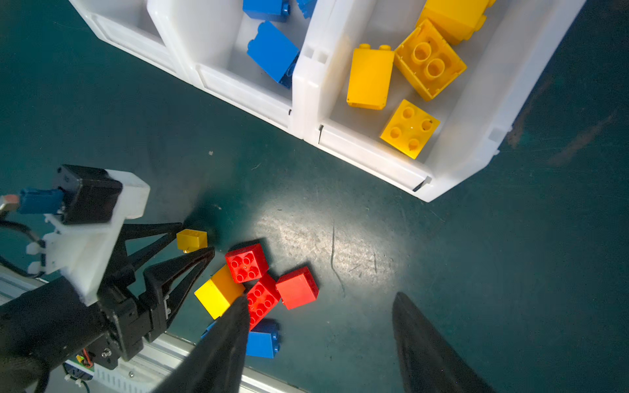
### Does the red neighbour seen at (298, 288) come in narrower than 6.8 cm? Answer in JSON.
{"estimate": true}

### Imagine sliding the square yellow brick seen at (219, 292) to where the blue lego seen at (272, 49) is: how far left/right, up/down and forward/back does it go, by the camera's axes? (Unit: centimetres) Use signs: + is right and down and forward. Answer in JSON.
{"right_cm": 7.1, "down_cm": -22.0, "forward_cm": -6.0}

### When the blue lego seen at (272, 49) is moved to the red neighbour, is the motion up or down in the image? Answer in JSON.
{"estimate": "down"}

